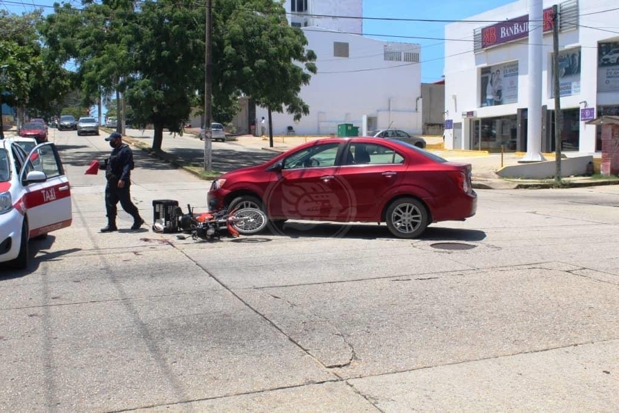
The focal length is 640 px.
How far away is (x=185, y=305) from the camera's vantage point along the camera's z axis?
6.60 meters

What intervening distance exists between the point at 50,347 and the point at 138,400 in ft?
4.66

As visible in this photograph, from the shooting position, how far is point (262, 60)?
28.0 m

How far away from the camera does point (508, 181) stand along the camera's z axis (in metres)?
24.5

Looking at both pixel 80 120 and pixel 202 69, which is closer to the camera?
pixel 202 69

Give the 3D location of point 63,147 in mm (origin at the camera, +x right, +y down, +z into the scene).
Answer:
(-15472, -3683, 40156)

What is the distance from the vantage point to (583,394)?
446cm

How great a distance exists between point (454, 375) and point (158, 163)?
2716cm

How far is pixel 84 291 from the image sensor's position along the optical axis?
283 inches

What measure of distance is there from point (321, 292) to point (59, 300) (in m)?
2.81

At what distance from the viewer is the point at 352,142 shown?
10.7m

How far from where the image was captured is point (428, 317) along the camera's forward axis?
6.17m

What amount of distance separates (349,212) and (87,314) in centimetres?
523

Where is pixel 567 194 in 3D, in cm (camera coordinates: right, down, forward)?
(848, -40, 2103)

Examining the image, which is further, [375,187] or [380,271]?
[375,187]

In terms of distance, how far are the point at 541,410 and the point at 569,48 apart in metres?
33.5

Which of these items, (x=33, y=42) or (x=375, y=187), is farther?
(x=33, y=42)

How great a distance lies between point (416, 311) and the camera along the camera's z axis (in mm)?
6387

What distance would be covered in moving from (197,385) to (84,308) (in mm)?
2413

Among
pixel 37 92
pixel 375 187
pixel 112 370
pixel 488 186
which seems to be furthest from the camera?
pixel 37 92

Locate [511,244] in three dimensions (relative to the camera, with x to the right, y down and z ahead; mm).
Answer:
(3205, 605, 10164)

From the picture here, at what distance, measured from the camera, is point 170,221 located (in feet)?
37.1

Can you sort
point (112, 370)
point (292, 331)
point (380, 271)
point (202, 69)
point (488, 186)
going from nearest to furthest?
1. point (112, 370)
2. point (292, 331)
3. point (380, 271)
4. point (488, 186)
5. point (202, 69)
